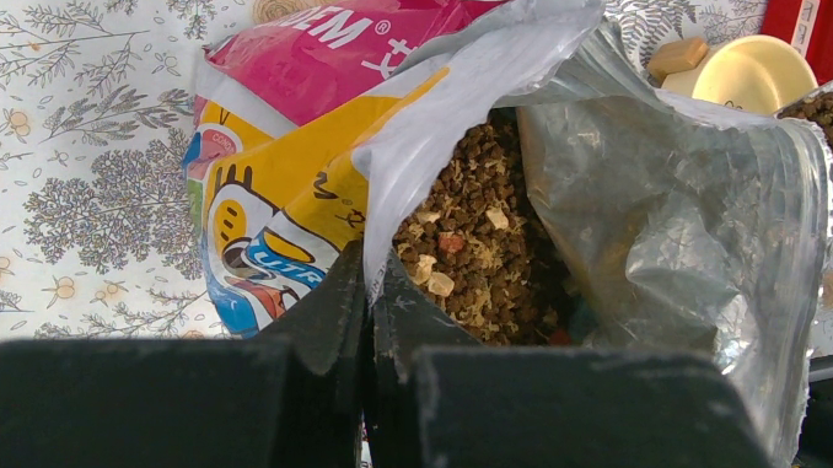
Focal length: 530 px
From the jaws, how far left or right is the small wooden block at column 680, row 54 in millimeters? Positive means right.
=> +240
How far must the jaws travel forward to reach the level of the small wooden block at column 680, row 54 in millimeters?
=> 264
